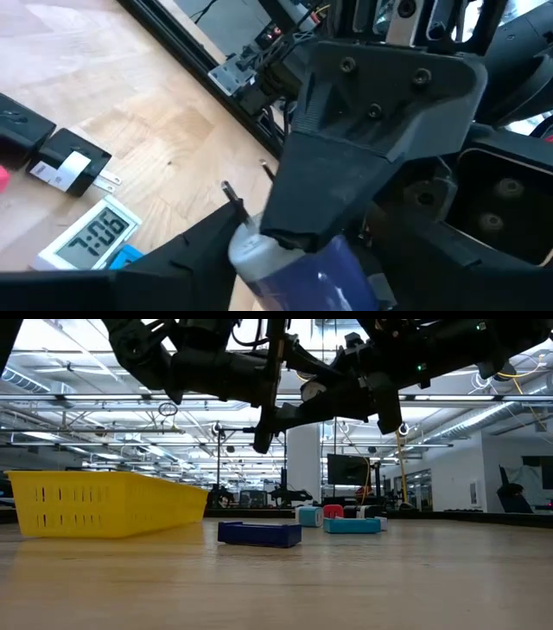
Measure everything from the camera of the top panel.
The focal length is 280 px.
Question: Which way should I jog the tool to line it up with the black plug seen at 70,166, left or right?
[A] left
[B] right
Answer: [A] left

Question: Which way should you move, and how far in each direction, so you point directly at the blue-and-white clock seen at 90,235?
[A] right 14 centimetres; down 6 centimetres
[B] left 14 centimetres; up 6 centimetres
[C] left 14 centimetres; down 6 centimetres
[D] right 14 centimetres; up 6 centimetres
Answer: [C] left 14 centimetres; down 6 centimetres

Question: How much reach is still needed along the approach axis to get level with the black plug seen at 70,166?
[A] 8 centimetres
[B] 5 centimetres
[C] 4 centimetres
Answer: [A] 8 centimetres

